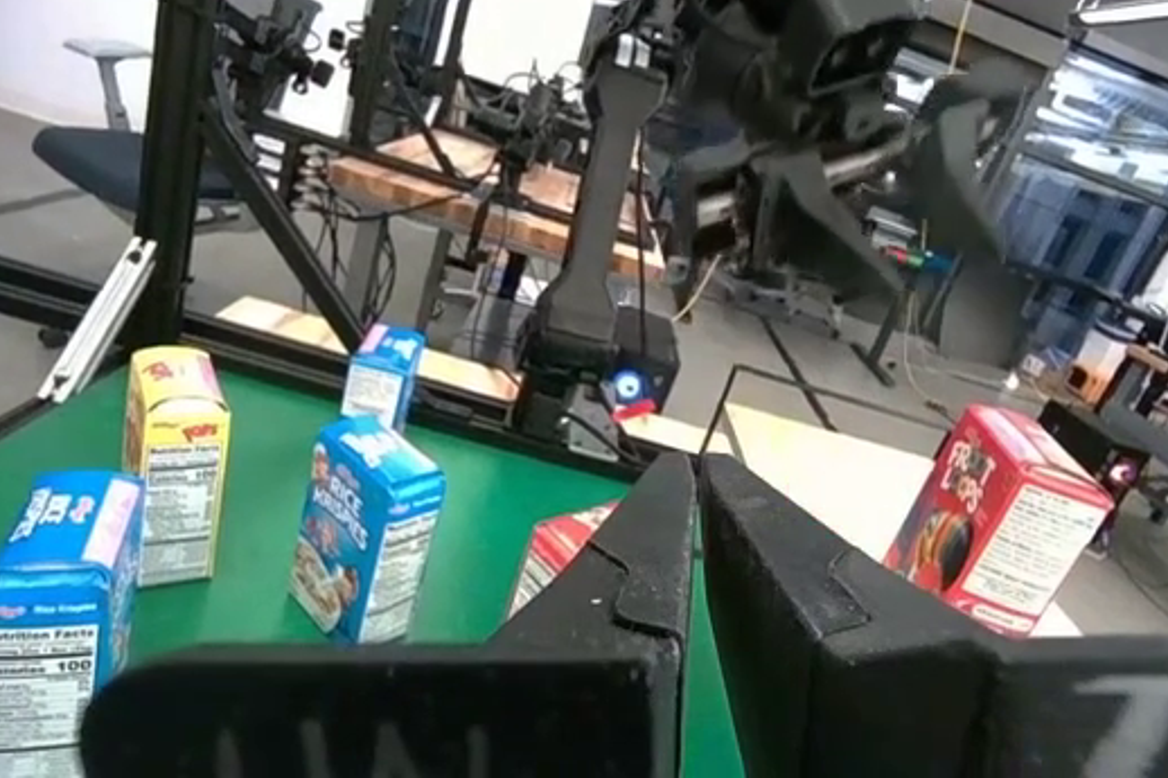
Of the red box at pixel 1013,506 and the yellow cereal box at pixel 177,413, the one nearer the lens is the red box.
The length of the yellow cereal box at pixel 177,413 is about 14 cm.
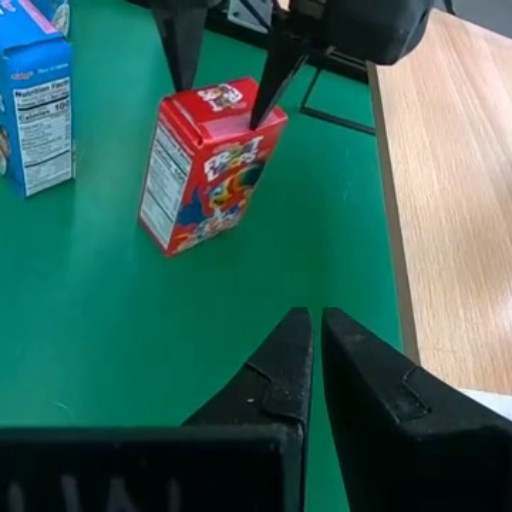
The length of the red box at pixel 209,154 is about 13 cm.
